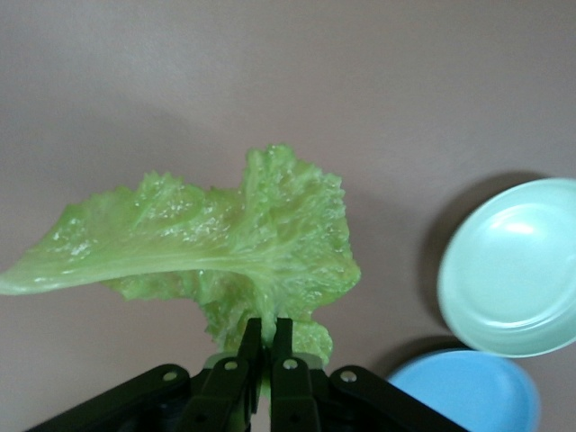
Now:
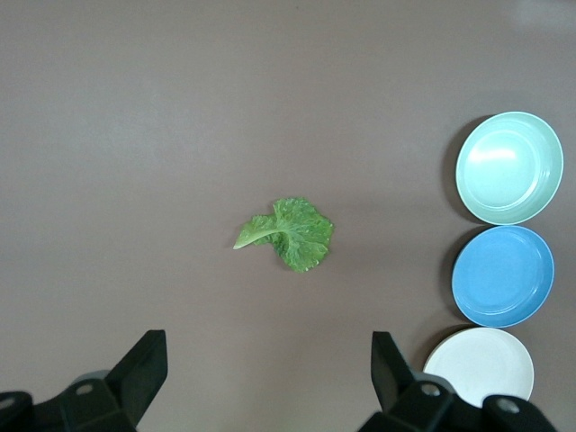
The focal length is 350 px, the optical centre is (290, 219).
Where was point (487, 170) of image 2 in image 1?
[498, 258]
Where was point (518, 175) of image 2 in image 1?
[542, 282]
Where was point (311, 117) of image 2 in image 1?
[242, 54]
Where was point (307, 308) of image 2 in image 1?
[139, 359]
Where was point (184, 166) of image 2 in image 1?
out of view
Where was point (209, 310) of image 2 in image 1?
out of view
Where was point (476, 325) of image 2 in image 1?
out of view
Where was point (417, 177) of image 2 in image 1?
[384, 226]
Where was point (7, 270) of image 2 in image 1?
out of view
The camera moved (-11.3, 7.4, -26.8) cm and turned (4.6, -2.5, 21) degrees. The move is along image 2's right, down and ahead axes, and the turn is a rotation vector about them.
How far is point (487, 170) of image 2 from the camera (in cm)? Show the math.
Same point in image 1: (498, 258)
Lens distortion: small
Without the rotation = (498, 258) rotated by (-4.6, 2.5, -21) degrees = (525, 205)
Parallax in x = 525 - 487 = 38 px
Pixels from centre = 525 - 290 = 235 px
Depth = (focal length × move right - pixels from centre × move ahead) / parallax = (350 × (-11.3) - 235 × (-26.8)) / 38 = (-3955 - (-6298)) / 38 = 2343 / 38 = 61.7 cm
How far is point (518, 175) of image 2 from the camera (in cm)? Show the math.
Same point in image 1: (542, 282)
Lens distortion: small
Without the rotation = (542, 282) rotated by (-4.6, 2.5, -21) degrees = (579, 211)
Parallax in x = 579 - 518 = 61 px
Pixels from centre = 579 - 290 = 289 px
Depth = (focal length × move right - pixels from centre × move ahead) / parallax = (350 × (-11.3) - 289 × (-26.8)) / 61 = (-3955 - (-7745.2)) / 61 = 3790.2 / 61 = 62.1 cm
